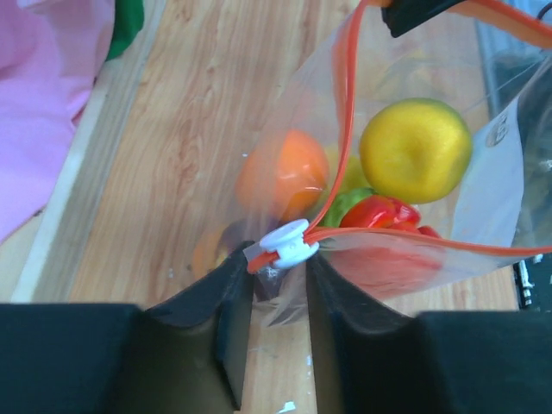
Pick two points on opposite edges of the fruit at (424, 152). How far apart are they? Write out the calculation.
True size ≈ 7.3 cm
Opposite edges: (363, 132), (467, 166)
Apparent size = √((467 - 363)² + (166 - 132)²) = 109 px
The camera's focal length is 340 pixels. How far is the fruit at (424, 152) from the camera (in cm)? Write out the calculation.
Distance from the camera = focal length · true size / apparent size = 340 · 7.3 / 109 = 22.8 cm
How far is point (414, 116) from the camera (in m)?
0.22
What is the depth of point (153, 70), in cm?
41.6
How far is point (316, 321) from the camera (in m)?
0.10
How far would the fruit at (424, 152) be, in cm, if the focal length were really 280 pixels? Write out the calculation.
Distance from the camera = focal length · true size / apparent size = 280 · 7.3 / 109 = 18.8 cm
